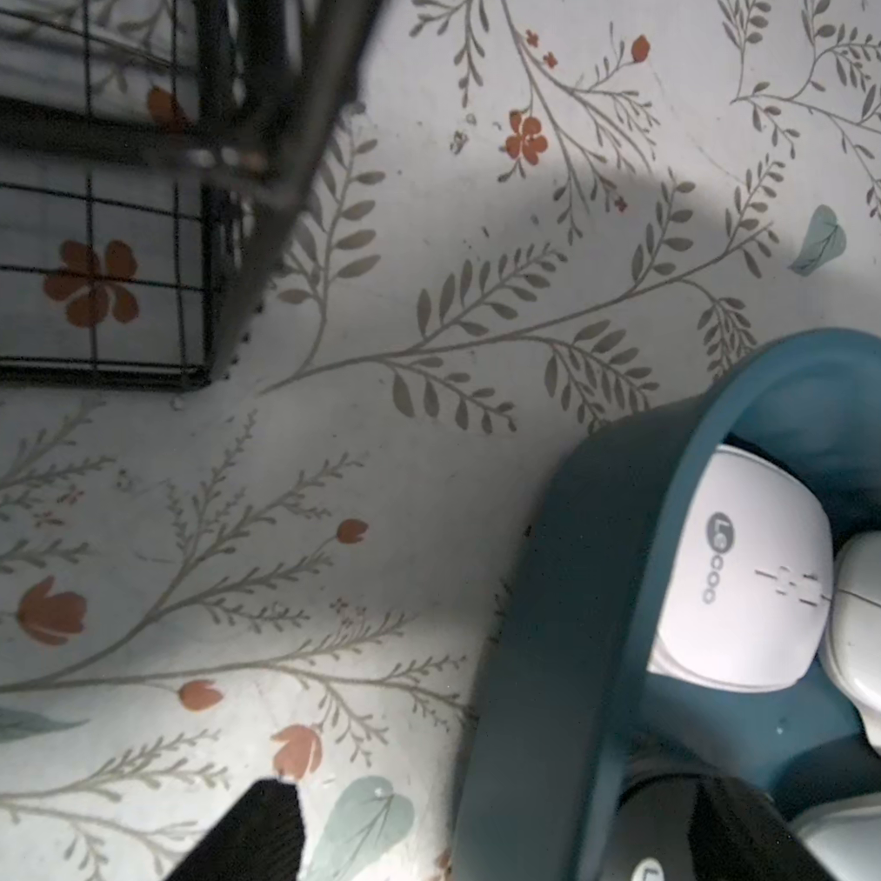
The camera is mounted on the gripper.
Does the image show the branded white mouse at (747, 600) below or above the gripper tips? above
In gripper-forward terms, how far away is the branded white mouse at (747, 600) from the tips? approx. 2.3 inches
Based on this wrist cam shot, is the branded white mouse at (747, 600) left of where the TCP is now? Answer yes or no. no
